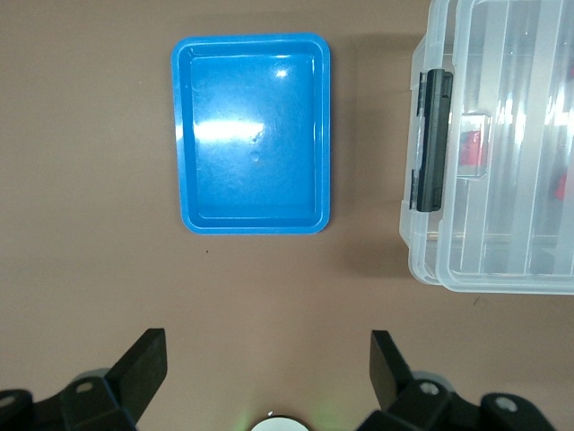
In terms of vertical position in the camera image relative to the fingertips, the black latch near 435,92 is further up.
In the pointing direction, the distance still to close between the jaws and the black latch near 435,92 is 0.287 m.
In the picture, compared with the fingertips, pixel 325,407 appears lower.
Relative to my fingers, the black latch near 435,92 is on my right.
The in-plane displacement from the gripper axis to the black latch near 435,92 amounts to 0.192 m to the right and 0.197 m up.
